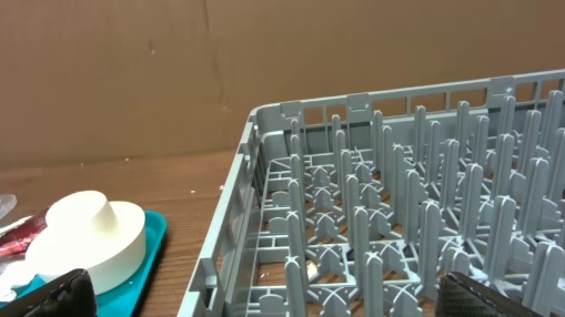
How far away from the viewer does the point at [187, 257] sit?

around 39.3cm

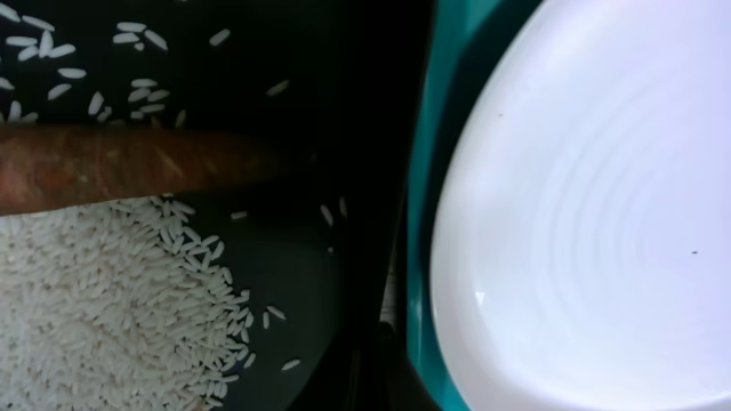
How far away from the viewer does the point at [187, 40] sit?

around 10.1cm

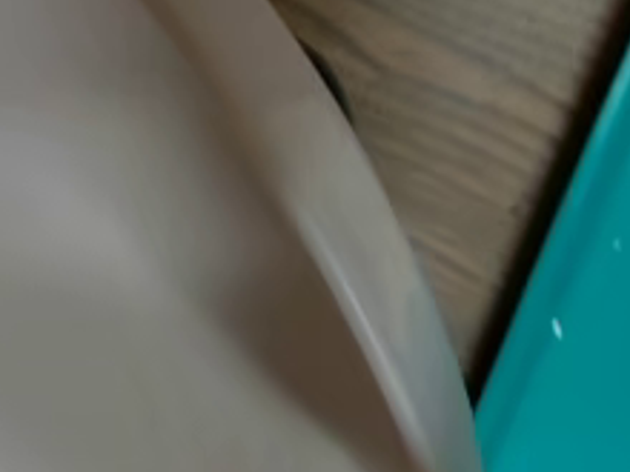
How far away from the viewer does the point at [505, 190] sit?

around 25.4cm

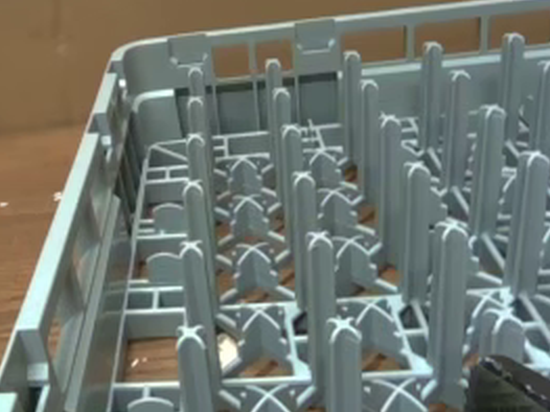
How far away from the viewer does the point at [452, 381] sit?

around 32.1cm

